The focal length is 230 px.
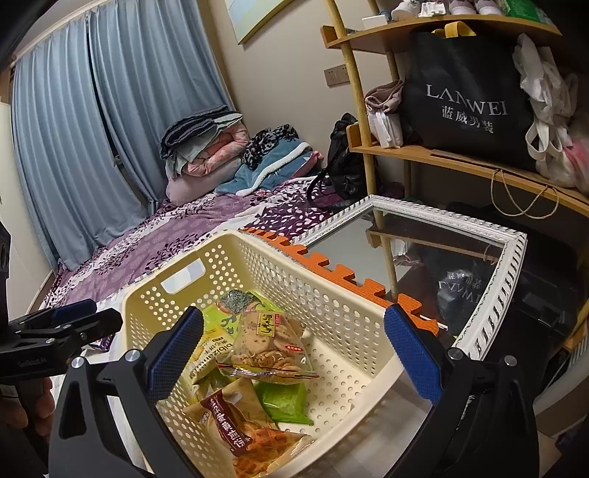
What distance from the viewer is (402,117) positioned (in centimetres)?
47.2

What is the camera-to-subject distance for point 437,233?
36.7cm

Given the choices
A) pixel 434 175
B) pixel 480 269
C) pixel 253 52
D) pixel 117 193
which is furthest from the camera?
pixel 117 193

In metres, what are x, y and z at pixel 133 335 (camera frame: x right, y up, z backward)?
(-0.179, -0.104, -0.190)

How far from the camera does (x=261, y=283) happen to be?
30.5 cm

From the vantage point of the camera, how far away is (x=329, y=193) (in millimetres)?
864

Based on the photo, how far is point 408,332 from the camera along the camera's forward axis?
0.267ft

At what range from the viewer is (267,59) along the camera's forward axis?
1014mm

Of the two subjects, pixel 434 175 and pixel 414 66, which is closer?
pixel 414 66

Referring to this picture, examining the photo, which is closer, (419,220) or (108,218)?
(419,220)

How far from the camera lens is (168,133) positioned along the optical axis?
3.514 ft

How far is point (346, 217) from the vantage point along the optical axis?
0.52 metres

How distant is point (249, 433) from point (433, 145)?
601mm

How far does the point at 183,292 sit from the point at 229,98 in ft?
5.68

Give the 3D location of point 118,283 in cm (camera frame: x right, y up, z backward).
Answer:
(-72.3, -16.8, -71.8)

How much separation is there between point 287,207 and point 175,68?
4.977 feet

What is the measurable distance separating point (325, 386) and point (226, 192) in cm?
118.0

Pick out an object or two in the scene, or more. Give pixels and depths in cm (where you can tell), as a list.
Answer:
- white-framed mirror (479, 265)
- clear cracker bag (267, 342)
- black bag (468, 99)
- cream perforated basket (331, 305): 17.7 cm
- waffle pack (239, 423): 14.0 cm
